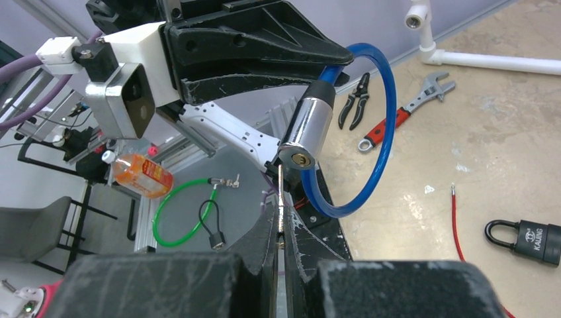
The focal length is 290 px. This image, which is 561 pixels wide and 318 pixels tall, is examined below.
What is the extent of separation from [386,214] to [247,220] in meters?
0.317

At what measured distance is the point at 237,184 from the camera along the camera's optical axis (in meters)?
0.754

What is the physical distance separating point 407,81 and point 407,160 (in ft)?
0.711

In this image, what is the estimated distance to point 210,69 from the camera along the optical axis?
21.3 centimetres

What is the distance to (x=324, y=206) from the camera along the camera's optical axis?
25.3 centimetres

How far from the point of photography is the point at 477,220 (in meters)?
0.471

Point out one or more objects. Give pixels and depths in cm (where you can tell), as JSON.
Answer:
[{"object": "brass keyhole", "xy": [295, 159], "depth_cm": 17.0}, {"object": "black padlock", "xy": [529, 240], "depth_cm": 40.7}, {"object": "thin key", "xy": [280, 195]}]

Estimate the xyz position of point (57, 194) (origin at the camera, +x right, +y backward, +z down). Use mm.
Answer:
(-1992, -2474, 274)

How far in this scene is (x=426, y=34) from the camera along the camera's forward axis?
0.604 m

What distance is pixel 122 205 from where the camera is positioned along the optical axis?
243.0 cm

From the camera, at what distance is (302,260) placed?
7.6 centimetres

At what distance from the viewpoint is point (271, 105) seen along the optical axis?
2.738 feet

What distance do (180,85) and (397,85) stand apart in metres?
0.598

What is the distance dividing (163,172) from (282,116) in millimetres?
393

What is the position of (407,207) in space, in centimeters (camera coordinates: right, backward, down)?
(22.9, -53.6, 8.2)

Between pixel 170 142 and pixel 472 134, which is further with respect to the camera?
pixel 170 142

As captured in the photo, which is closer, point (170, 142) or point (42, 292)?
point (42, 292)
